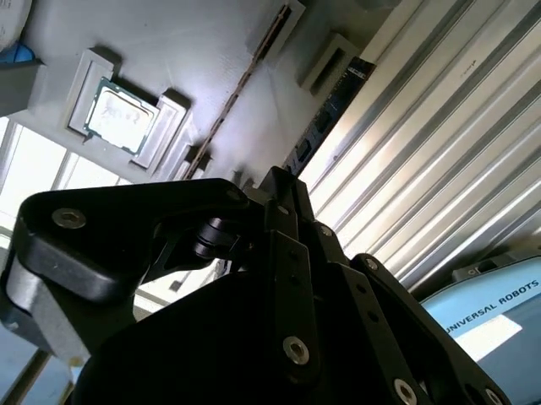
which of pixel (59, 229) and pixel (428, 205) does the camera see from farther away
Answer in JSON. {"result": "pixel (428, 205)"}
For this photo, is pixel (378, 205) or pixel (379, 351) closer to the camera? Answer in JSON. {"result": "pixel (379, 351)"}
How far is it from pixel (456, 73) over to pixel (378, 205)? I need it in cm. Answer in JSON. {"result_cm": 10.3}
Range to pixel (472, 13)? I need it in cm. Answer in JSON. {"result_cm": 19.7}
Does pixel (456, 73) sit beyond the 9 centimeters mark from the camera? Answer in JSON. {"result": true}
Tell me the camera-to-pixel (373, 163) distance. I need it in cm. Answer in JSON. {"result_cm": 24.2}
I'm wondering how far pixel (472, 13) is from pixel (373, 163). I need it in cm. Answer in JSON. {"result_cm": 10.6}
